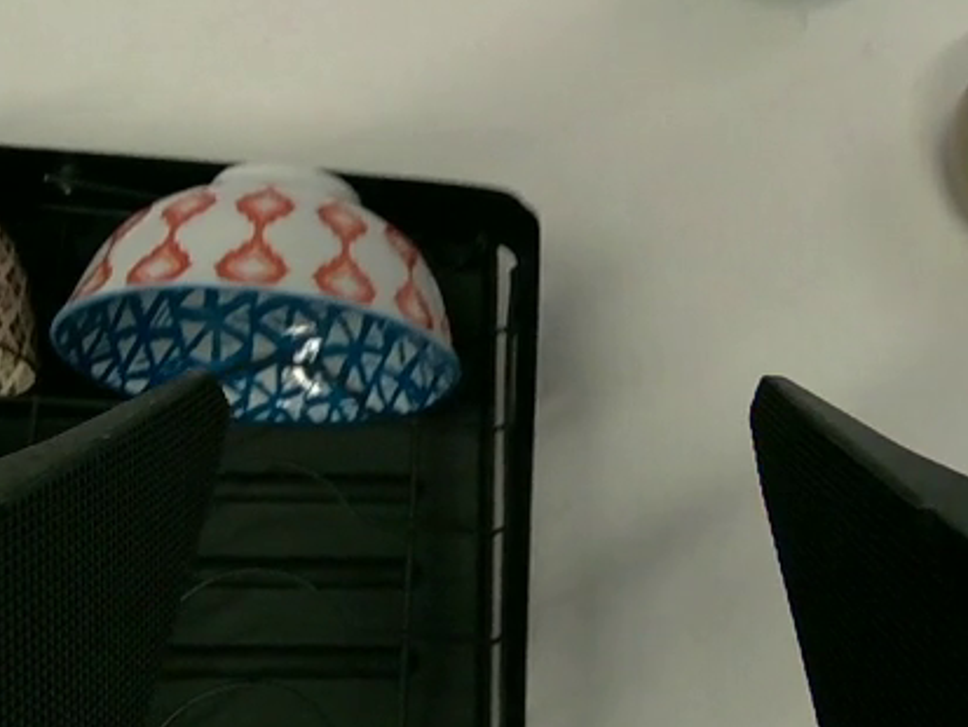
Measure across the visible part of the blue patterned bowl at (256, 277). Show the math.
True size ~ 9.6 cm
Edge pixels: (73, 294), (439, 294)
Size in pixels = 439 - 73 = 366 px
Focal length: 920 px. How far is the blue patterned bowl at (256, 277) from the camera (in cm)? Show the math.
Depth = focal length * true size / size in pixels = 920 * 9.6 / 366 = 24.1 cm
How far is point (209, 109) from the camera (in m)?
0.403
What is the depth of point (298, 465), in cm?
33.9
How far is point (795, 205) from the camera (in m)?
0.430
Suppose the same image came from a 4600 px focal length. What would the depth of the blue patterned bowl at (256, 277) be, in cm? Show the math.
Depth = focal length * true size / size in pixels = 4600 * 9.6 / 366 = 120.7 cm
